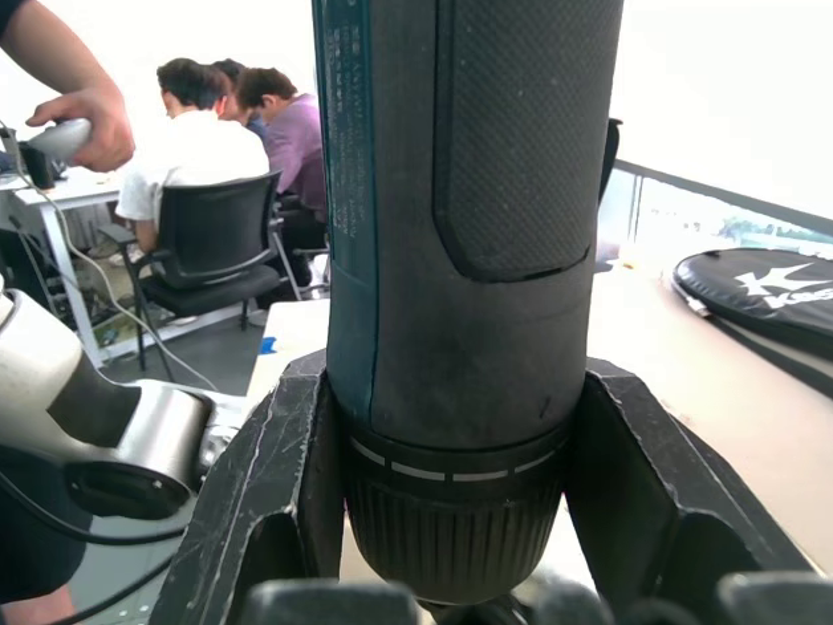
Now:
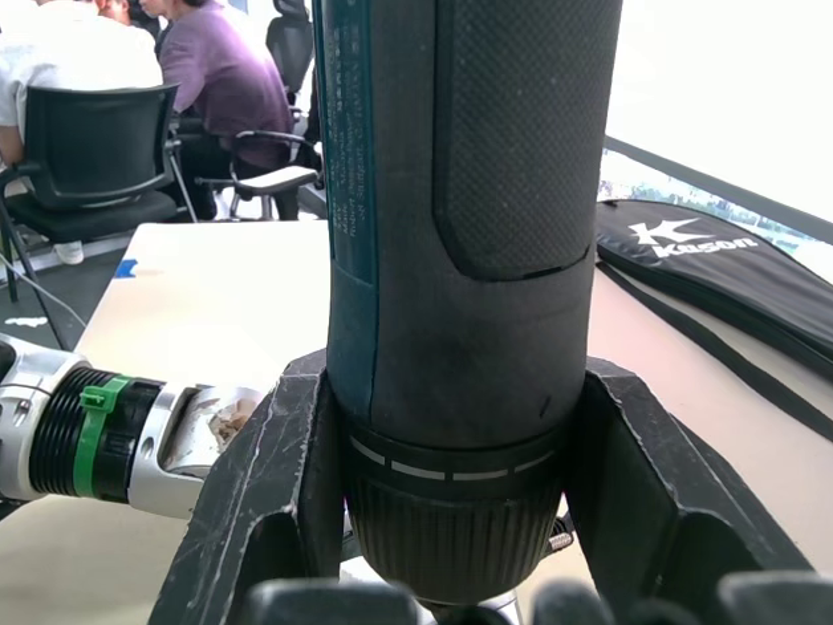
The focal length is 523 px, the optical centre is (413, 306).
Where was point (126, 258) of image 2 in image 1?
[266, 335]
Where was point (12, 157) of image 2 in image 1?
[148, 245]
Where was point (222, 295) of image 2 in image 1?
hidden
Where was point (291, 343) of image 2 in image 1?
hidden
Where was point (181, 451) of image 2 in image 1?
hidden
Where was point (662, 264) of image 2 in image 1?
[777, 315]
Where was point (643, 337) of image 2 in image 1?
[767, 392]
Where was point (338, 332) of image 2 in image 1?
on the gripper
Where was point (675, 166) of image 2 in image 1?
[777, 208]
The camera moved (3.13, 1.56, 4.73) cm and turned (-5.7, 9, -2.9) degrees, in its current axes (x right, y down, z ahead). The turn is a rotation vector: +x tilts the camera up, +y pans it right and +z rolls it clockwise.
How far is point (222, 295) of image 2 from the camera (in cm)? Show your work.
Same point in image 1: hidden, so can't triangulate
Depth ≈ 50.8 cm
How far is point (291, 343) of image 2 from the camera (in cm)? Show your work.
Same point in image 1: hidden, so can't triangulate
Depth ≈ 44.4 cm
